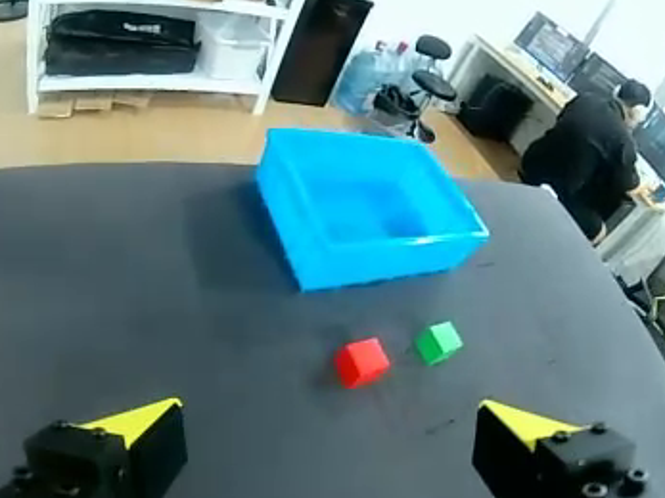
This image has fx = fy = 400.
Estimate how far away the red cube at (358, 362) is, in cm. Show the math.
Actual size ≈ 4.3 cm
Edges: (337, 370), (386, 354)
Size in pixels = √((386 - 337)² + (370 - 354)²) = 52 px
Distance = focal length · actual size / size in pixels = 400 · 4.3 / 52 = 33.1 cm
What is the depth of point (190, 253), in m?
0.354
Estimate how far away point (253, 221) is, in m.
0.412
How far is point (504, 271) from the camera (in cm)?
53.8
